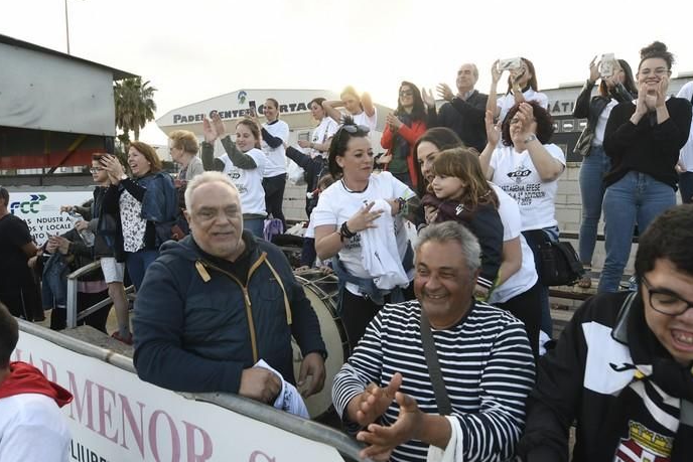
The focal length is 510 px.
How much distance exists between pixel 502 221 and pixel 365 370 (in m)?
1.08

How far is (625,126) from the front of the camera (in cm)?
354

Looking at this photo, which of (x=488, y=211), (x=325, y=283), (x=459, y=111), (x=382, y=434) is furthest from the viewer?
(x=459, y=111)

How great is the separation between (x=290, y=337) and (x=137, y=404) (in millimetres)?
769

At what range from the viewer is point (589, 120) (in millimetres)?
4584

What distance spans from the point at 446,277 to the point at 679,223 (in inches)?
31.0

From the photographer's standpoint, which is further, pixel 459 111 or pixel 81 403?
pixel 459 111

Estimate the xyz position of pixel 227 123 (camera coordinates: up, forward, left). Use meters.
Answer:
(5.25, 25.04, 5.82)

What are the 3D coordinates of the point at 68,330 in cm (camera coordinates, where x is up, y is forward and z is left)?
(-99, 510, 275)

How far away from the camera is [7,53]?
10.7 m

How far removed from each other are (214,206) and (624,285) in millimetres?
3568

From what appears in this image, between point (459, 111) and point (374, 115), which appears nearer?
point (459, 111)

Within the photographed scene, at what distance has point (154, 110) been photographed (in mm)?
46697

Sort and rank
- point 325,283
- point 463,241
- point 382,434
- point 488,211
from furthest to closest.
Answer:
point 325,283, point 488,211, point 463,241, point 382,434

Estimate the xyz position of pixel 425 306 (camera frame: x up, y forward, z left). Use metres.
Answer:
(-0.29, 1.95, -0.30)

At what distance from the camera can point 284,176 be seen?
7.38 m

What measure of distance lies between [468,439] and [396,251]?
1.65 metres

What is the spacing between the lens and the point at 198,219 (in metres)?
2.39

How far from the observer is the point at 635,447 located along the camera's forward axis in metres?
1.47

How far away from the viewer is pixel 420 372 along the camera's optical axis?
74.2 inches

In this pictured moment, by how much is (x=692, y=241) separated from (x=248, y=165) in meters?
5.06

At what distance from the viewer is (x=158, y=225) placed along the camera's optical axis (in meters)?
4.76

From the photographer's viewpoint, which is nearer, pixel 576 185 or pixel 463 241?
pixel 463 241
